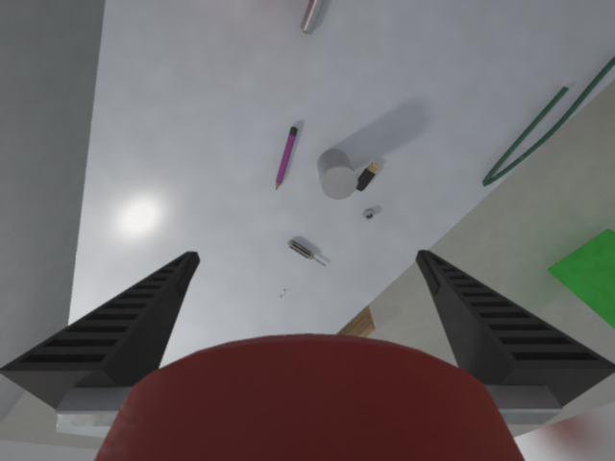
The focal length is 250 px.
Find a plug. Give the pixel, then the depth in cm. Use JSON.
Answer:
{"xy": [366, 177], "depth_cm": 36.9}

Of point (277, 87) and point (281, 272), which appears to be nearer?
point (277, 87)

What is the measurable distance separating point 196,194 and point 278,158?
0.137 metres

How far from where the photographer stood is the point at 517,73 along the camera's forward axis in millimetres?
310

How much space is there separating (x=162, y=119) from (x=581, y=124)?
153.8 cm

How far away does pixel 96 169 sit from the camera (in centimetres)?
35.5

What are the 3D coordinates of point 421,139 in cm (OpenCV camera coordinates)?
(15.8, -12.6, 35.2)

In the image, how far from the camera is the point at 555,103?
326mm

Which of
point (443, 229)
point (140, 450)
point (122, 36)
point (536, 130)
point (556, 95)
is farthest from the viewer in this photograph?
point (443, 229)

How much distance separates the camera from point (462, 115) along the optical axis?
33.6 cm

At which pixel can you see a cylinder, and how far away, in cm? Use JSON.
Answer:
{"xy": [336, 175], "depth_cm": 30.7}

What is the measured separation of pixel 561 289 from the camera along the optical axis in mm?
1670

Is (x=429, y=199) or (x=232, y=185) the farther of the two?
(x=429, y=199)

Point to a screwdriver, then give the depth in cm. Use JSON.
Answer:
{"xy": [302, 251], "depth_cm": 44.1}

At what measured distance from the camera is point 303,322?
0.580 meters

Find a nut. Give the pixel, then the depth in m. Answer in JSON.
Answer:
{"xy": [368, 211], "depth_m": 0.406}

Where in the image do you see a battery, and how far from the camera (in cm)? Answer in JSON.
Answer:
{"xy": [311, 15], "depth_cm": 25.9}

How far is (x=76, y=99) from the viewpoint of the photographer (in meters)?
0.523

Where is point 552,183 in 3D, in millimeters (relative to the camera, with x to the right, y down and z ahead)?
(1164, -222, 1209)

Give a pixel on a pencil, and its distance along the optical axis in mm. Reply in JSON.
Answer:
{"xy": [285, 156], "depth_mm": 347}

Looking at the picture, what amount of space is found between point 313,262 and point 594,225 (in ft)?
5.821

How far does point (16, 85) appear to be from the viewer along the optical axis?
39.1cm

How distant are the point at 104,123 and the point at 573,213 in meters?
1.913
